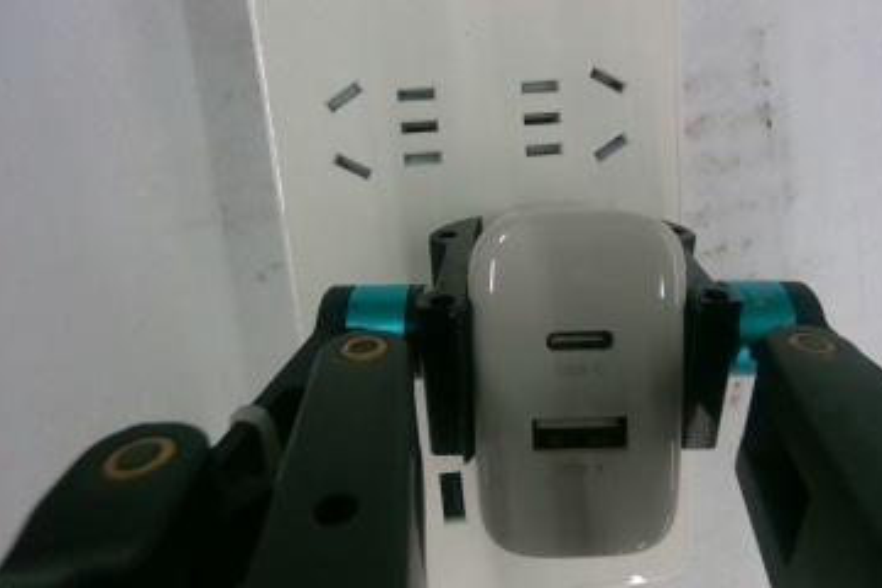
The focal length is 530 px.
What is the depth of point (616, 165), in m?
0.113
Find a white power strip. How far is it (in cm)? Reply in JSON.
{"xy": [459, 109], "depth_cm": 10.9}
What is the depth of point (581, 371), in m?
0.082
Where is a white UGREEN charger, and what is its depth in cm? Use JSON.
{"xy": [576, 287], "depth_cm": 8.1}
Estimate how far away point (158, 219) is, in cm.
13.5
